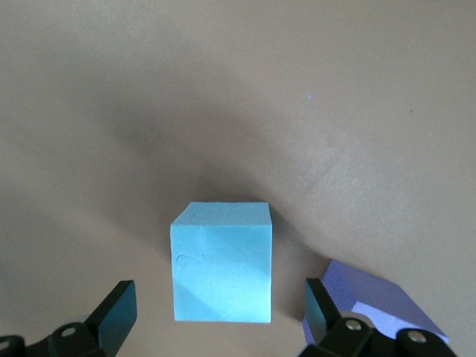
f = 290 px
delta to the purple block @ (x=379, y=305) (gripper frame) - Right: 4 inches, down: 1 inch and forward: 0 inches.
Tool tip up/down in camera frame to the light blue block @ (x=222, y=260) - Up.
